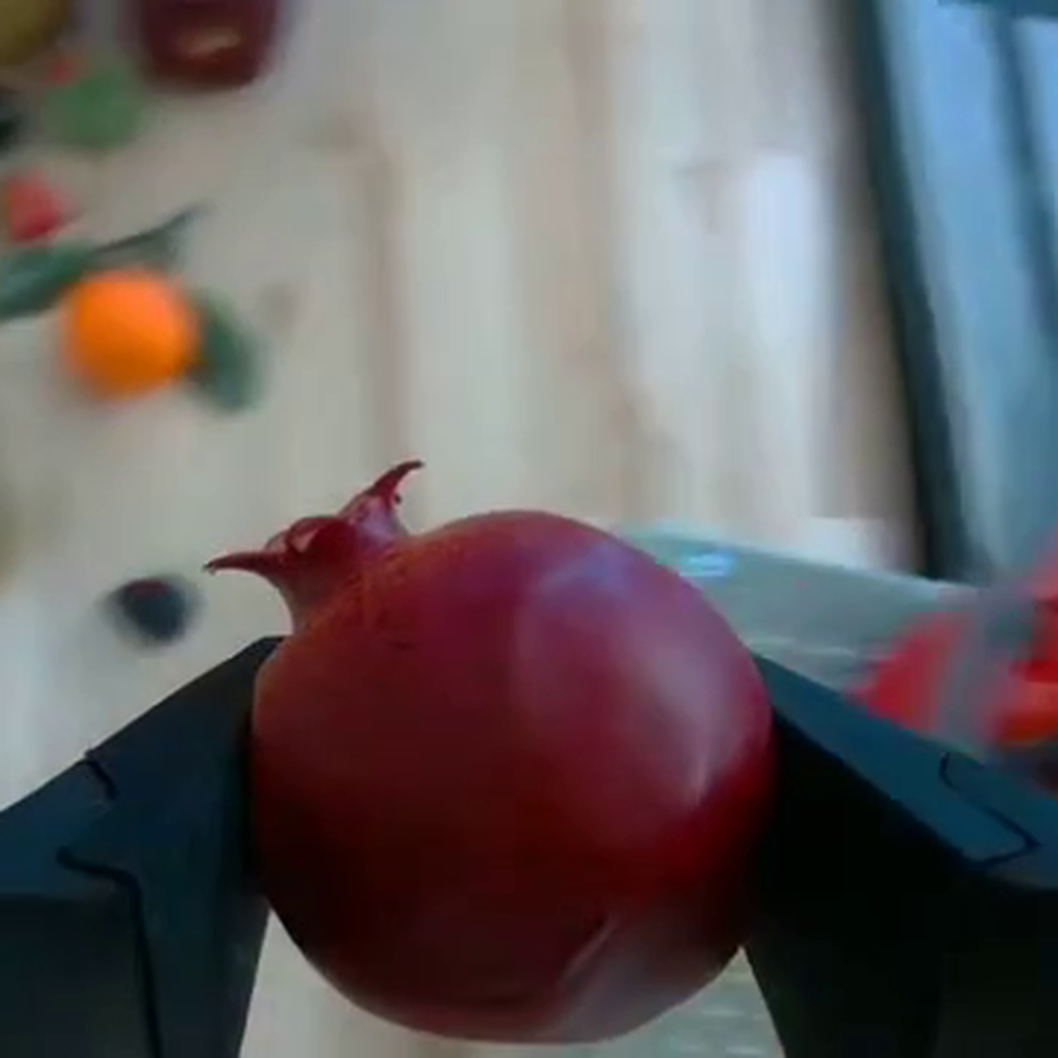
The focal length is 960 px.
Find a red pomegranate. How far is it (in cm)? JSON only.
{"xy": [515, 721], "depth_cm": 7.5}
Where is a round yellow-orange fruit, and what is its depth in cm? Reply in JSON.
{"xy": [130, 321], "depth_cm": 31.1}
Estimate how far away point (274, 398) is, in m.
0.358
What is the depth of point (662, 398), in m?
0.400
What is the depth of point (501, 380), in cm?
38.3
